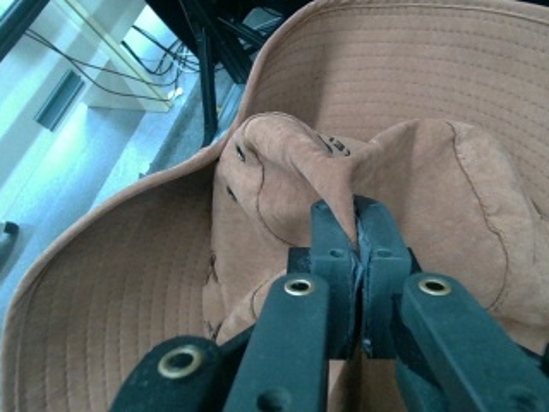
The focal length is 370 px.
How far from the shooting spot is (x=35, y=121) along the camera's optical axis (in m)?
1.251

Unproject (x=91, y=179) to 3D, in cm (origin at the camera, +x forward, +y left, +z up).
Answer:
(166.1, 77.5, 11.4)

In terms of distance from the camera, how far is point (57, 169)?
178.2 centimetres

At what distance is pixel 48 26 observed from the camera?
1191 mm

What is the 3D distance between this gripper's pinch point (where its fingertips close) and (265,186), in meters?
0.032

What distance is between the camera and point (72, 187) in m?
1.684

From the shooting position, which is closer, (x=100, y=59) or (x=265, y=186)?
(x=265, y=186)

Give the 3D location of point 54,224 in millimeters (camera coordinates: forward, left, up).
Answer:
(1626, 910, -75)

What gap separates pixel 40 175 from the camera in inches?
71.28

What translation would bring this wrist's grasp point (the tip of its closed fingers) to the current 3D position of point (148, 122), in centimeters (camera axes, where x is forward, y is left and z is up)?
(157.3, 56.7, 37.3)

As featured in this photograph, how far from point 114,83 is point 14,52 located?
0.344 meters

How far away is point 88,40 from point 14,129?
37.6 cm

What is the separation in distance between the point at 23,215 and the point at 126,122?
599 millimetres

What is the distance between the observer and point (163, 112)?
1675mm

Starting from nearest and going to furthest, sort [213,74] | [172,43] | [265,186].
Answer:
[265,186] → [213,74] → [172,43]

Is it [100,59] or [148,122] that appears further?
[148,122]

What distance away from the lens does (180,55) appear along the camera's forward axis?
1613 mm

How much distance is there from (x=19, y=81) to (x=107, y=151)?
0.545m

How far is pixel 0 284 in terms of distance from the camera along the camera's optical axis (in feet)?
5.198

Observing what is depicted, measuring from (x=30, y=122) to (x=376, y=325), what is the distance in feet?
4.699

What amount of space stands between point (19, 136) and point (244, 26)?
0.791 meters

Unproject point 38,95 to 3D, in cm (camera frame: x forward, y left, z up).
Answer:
(123.5, 73.8, 34.9)

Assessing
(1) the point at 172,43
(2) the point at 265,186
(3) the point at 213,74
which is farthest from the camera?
(1) the point at 172,43

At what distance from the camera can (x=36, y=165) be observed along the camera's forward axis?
1.304 metres
